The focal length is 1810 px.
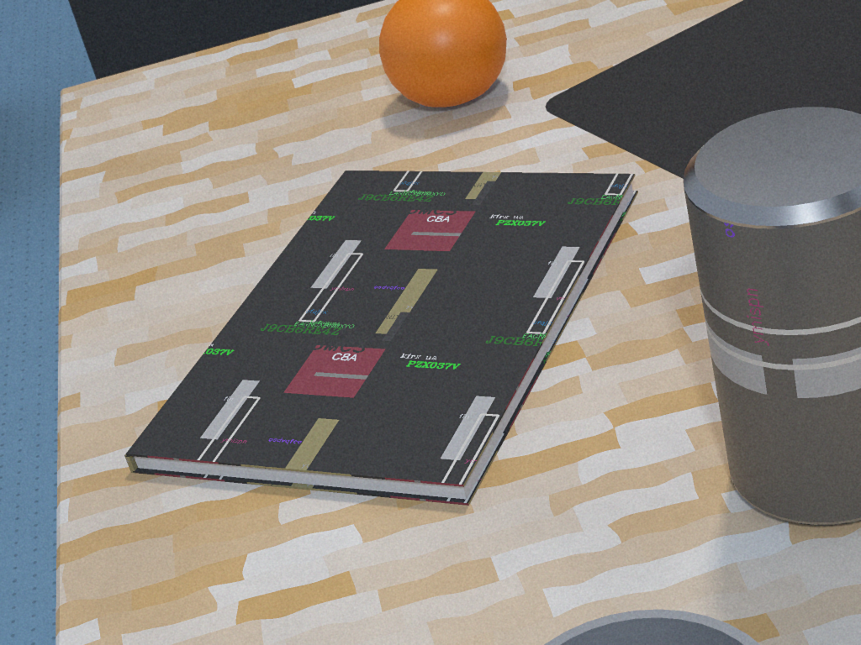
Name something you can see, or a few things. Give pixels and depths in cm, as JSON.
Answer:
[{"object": "book", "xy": [392, 336], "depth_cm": 71.4}]

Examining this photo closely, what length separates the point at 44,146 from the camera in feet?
8.875

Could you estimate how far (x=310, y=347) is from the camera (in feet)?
2.364

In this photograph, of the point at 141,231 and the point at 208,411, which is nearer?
the point at 208,411

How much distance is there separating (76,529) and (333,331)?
0.427ft

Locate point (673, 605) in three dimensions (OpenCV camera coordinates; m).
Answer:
(0.077, 0.089, 0.571)

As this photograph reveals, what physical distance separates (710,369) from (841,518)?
104 millimetres

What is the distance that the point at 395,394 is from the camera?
2.235ft

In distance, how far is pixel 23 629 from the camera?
5.873 feet

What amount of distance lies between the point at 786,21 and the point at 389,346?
302 millimetres

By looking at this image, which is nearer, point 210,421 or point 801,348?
point 801,348

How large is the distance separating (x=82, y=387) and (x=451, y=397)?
0.561 feet

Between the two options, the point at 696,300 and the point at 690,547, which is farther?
the point at 696,300

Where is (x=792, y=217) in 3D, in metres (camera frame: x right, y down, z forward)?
(0.103, -0.030, 0.518)

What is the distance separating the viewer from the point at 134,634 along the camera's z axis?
615 millimetres

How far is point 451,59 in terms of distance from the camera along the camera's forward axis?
2.795 feet

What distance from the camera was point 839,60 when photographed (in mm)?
841

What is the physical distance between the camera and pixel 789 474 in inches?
22.55
